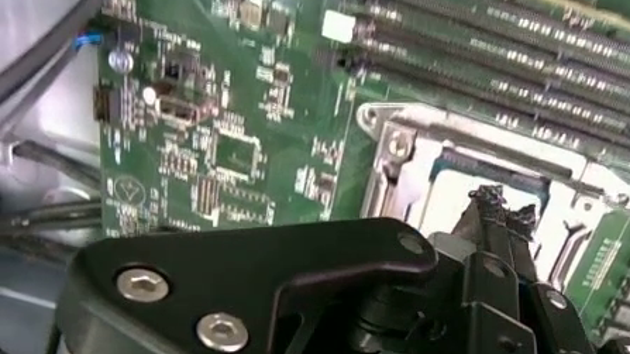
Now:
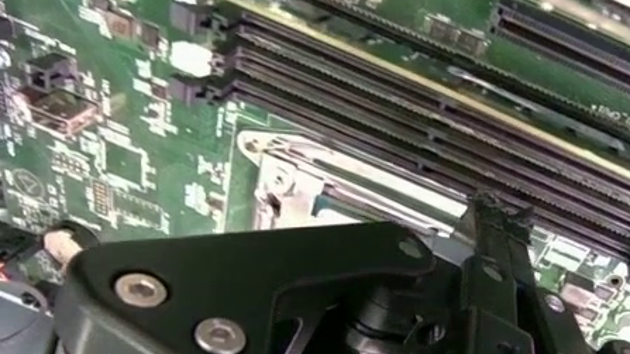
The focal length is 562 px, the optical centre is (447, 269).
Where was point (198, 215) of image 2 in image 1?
[305, 199]
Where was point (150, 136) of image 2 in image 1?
[265, 123]
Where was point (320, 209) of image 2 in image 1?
[439, 172]
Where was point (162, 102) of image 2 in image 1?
[283, 87]
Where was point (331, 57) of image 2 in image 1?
[456, 19]
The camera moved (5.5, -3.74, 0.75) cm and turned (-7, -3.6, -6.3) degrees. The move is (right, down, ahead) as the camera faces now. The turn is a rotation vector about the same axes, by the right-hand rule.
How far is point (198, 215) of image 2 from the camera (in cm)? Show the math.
In image 1: (305, 199)
Lens distortion: small
With the camera's turn undone = (305, 199) rotated by (7, 3.6, 6.3) degrees = (351, 116)
Disparity in x = 351 - 198 = 153 px
Pixels from centre = 351 - 447 = -96 px
Depth = (focal length * move right - pixels from centre * move ahead) / disparity = (562 * 5.5 - (-96) * 0.75) / 153 = (3091 - (-72)) / 153 = 3163 / 153 = 20.7 cm
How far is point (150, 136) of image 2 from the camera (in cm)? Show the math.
In image 1: (265, 123)
Lens distortion: small
With the camera's turn undone = (265, 123) rotated by (7, 3.6, 6.3) degrees = (318, 32)
Disparity in x = 318 - 150 = 168 px
Pixels from centre = 318 - 447 = -129 px
Depth = (focal length * move right - pixels from centre * move ahead) / disparity = (562 * 5.5 - (-129) * 0.75) / 168 = (3091 - (-96.75)) / 168 = 3187.75 / 168 = 19.0 cm
